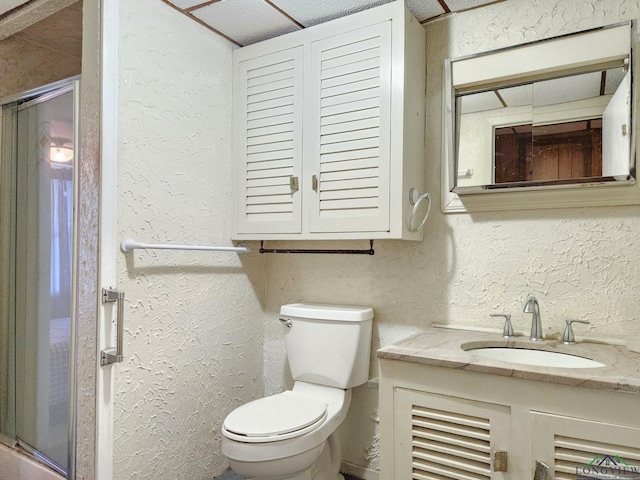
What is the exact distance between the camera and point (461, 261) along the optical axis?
1787 millimetres

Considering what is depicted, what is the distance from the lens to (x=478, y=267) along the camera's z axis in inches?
68.9

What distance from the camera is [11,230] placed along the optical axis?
76.2 inches

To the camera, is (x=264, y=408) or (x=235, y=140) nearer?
(x=264, y=408)

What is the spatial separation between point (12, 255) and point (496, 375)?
2.02 meters

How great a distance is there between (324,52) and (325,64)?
52 millimetres

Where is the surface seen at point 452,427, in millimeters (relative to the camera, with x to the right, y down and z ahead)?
(395, 559, 1293)

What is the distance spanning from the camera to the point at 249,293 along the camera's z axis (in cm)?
218

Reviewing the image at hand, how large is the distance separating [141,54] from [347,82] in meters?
0.81

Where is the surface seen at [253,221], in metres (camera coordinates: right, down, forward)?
(-0.31, -0.09, 2.03)

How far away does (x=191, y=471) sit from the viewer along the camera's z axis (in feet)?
6.05

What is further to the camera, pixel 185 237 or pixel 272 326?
pixel 272 326

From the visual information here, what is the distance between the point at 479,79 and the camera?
1.68 m

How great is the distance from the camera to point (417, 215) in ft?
5.90

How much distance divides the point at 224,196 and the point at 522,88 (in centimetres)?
133

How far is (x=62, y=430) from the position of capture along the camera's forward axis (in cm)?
176

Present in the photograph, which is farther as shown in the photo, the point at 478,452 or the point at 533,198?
the point at 533,198

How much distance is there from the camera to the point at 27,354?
6.18ft

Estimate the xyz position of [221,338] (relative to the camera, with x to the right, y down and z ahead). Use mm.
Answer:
(-458, 458, 2016)

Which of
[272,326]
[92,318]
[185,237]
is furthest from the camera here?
[272,326]

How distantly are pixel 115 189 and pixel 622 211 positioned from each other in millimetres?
1794

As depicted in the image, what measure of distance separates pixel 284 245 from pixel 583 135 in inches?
53.4

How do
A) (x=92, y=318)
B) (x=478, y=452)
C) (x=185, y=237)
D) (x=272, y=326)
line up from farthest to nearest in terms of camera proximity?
(x=272, y=326) → (x=185, y=237) → (x=92, y=318) → (x=478, y=452)
